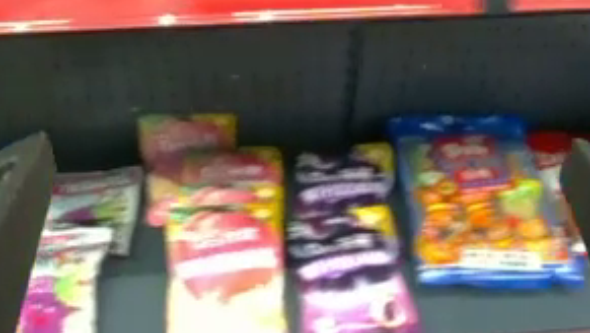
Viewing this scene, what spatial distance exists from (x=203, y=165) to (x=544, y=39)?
41.5cm

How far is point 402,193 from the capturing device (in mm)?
761

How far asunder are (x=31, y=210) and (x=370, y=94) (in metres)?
0.72

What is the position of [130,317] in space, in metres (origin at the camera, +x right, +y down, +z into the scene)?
(-0.164, 0.152, 0.659)

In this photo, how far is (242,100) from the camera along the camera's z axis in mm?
791

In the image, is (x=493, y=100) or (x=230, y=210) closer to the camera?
(x=230, y=210)

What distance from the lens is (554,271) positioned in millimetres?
677

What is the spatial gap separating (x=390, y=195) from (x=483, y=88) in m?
0.18

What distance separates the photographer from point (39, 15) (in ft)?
1.09

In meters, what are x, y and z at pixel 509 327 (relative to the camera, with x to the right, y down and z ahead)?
(0.209, 0.158, 0.659)

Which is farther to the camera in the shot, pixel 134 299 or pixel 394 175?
pixel 394 175

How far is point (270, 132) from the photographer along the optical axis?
0.83 metres

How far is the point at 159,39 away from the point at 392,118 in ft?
0.96

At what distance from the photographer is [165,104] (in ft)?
2.57

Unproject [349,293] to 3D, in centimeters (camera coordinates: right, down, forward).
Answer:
(5.4, 12.7, 66.5)

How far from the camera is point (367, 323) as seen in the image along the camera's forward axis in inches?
25.36

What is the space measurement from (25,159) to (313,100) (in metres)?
0.70

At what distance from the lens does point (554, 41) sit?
0.79 m

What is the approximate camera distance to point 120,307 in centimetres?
66.6

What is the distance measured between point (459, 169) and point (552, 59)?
0.18m
